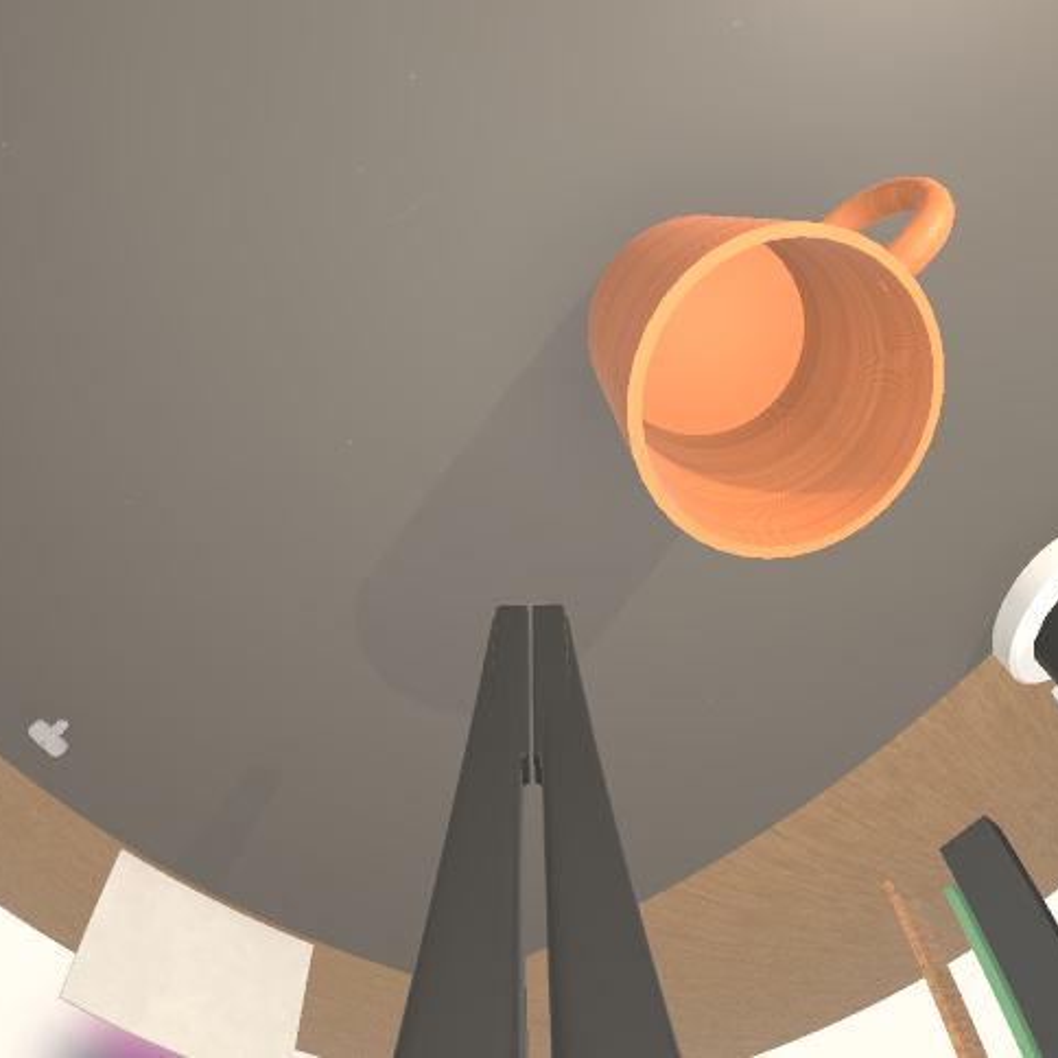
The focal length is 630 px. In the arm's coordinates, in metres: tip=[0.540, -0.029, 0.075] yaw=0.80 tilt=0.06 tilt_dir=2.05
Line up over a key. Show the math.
Key: at (49, 735)
Where the gripper would land: (525, 424)
Offset right in the picture ≈ -0.296 m
Offset up in the picture ≈ -0.180 m
Picture right, in the arm's axes = (cos(yaw), sin(yaw)) = (cos(0.80), sin(0.80)) = (0.697, 0.717)
Picture up, in the arm's axes = (-sin(yaw), cos(yaw)) = (-0.717, 0.697)
Move = offset right × picture right + offset up × picture up = -0.296 × (0.697, 0.717) + (-0.180) × (-0.717, 0.697) = (-0.077, -0.338) m
New position = tip + move = (0.540, -0.029) + (-0.077, -0.338) = (0.463, -0.367) m
Length of the move = √((-0.077)² + (-0.338)²) = 0.347 m
Already lined up (within 0.02 m)? 0.347 ≥ 0.02, so no
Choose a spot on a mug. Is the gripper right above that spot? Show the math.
Mug: at (774, 368)
Where the gripper would land: (525, 424)
Offset right in the picture ≈ 0.084 m
Offset up in the picture ≈ 0.019 m
Picture right, in the arm's axes = (cos(yaw), sin(yaw)) = (cos(0.80), sin(0.80)) = (0.697, 0.717)
Picture up, in the arm's axes = (-sin(yaw), cos(yaw)) = (-0.717, 0.697)
Move = offset right × picture right + offset up × picture up = 0.084 × (0.697, 0.717) + 0.019 × (-0.717, 0.697) = (0.045, 0.073) m
New position = tip + move = (0.540, -0.029) + (0.045, 0.073) = (0.585, 0.044) m
Length of the move = √(0.045² + 0.073²) = 0.086 m
Lined up (within 0.02 m)? 0.086 ≥ 0.02, so no
